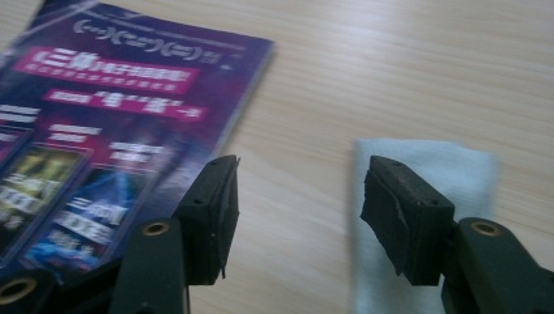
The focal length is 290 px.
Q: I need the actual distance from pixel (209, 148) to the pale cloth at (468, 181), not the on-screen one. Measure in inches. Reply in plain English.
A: Pixel (209, 148) and the pale cloth at (468, 181) are 5.7 in apart.
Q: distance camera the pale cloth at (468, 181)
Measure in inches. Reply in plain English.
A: The distance between the lens and the pale cloth at (468, 181) is 6.0 in.
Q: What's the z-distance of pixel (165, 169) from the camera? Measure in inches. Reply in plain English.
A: From the viewpoint of this photo, pixel (165, 169) is 6.3 in away.
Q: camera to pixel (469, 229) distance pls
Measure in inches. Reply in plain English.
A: Pixel (469, 229) sits 2.6 in from the camera.
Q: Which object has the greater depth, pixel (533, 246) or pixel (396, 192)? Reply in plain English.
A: Of pixel (533, 246) and pixel (396, 192), the more remote from the camera is pixel (533, 246).
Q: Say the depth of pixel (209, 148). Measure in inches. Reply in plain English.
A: In camera coordinates, pixel (209, 148) has a depth of 6.6 in.
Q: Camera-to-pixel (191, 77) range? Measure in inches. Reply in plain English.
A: From the lens, pixel (191, 77) is about 7.5 in away.
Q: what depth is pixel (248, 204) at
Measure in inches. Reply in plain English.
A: Pixel (248, 204) has a depth from the camera of 6.1 in.
